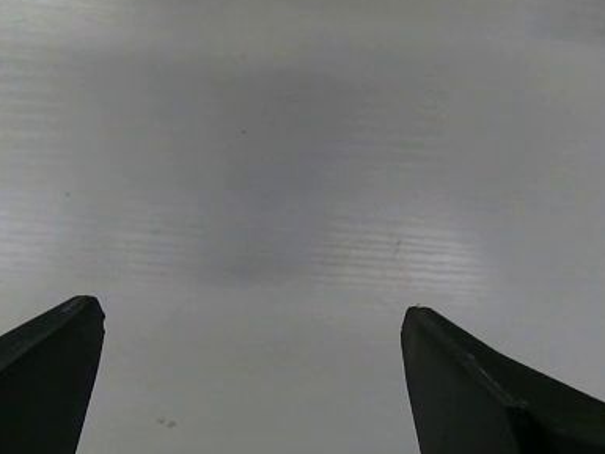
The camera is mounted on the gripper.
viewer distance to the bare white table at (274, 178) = 26.4cm.
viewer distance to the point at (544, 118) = 28.2cm.
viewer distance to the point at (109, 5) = 22.3cm.
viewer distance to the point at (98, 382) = 28.3cm.
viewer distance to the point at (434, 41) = 25.6cm.
